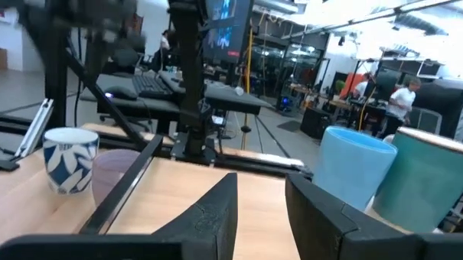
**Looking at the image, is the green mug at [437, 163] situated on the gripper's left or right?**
Right.

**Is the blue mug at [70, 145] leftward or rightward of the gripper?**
Left.

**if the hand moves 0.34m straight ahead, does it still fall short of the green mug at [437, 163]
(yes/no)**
No.

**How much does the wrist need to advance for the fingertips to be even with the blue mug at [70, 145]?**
292mm.

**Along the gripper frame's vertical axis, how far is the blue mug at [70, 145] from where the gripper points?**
Down 102mm.

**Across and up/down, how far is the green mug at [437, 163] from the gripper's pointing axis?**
Right 221mm, then down 72mm.

